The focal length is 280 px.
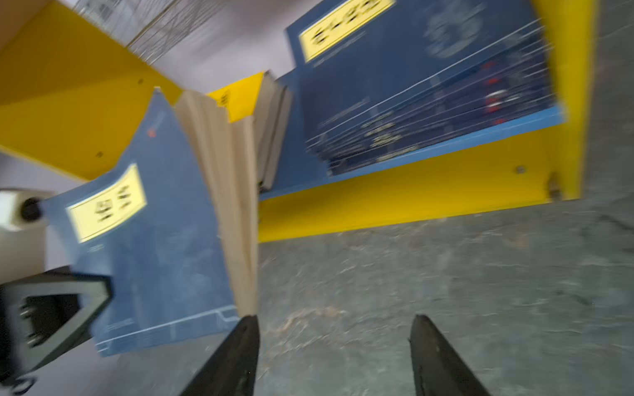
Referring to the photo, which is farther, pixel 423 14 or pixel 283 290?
pixel 283 290

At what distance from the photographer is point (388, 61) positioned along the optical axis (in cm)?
20.8

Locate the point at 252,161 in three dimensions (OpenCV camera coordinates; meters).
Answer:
(-0.043, -0.024, 0.192)

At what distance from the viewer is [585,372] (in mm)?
227

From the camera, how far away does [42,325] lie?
0.224 metres

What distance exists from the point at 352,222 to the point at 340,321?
0.124 meters

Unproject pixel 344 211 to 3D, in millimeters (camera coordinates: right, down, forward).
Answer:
(44, 18, 425)

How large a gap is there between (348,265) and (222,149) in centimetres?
26.9

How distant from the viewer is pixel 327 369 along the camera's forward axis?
365 millimetres

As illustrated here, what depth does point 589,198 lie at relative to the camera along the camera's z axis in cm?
26.0

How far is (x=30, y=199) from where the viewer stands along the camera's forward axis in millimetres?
252

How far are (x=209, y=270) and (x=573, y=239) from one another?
0.320 metres

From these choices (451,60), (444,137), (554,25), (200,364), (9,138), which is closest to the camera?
(554,25)

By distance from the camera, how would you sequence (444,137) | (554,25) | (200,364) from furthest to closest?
(200,364) → (444,137) → (554,25)

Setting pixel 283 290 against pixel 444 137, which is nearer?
pixel 444 137

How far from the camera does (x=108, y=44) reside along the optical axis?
41.5cm

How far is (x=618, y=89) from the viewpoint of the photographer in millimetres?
273

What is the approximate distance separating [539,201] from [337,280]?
0.256 meters

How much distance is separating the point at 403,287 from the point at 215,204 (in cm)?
26.1

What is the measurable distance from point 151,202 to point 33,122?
0.975ft

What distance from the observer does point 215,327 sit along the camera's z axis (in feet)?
0.537

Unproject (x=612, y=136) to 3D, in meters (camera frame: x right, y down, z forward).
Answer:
(0.301, -0.058, 0.263)

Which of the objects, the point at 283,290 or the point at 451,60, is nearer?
the point at 451,60
